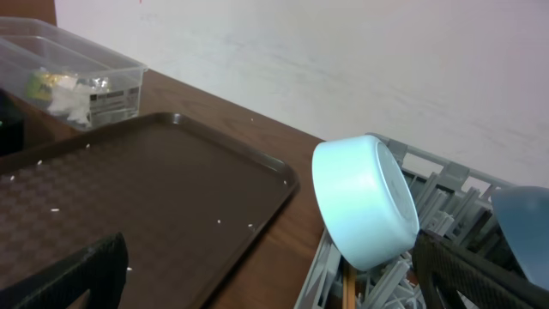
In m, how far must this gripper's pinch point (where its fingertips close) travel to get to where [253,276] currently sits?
0.218

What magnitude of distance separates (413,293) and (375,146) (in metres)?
0.183

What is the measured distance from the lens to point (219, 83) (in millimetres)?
702

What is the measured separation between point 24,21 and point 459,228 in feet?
2.846

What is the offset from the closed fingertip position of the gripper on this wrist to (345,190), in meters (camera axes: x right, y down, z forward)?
(0.055, -0.006, 0.114)

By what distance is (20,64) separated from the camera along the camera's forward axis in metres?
0.422

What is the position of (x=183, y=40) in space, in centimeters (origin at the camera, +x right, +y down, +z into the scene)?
(-22.4, -28.4, 70.1)

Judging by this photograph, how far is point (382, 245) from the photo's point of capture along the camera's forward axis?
20.4 centimetres

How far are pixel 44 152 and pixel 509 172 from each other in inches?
29.81

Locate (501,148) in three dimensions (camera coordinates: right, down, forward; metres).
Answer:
(0.421, -0.009, 0.505)

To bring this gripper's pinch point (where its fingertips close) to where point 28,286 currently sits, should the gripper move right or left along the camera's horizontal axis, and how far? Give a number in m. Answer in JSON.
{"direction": "left", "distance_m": 0.054}

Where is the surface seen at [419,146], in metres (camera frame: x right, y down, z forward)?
(0.298, -0.014, 0.562)

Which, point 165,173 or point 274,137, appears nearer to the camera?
point 165,173

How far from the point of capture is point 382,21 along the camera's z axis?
1.676 feet

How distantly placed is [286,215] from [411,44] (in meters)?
0.388

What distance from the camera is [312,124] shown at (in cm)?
63.8

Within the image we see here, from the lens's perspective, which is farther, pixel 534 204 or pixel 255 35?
pixel 255 35

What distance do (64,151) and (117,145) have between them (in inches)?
2.59

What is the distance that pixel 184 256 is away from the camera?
0.940ft

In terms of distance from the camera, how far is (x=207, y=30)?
66.4 cm

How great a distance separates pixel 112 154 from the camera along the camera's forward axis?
402mm

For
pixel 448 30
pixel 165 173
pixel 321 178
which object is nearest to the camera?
pixel 321 178

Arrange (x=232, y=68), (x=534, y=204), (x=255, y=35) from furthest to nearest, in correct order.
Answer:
(x=232, y=68), (x=255, y=35), (x=534, y=204)

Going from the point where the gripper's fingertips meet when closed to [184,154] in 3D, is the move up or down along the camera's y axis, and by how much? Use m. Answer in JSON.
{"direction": "up", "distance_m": 0.032}

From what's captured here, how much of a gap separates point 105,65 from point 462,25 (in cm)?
64.2

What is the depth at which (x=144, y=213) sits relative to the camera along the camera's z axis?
1.058 ft

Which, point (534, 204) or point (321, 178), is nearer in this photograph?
point (321, 178)
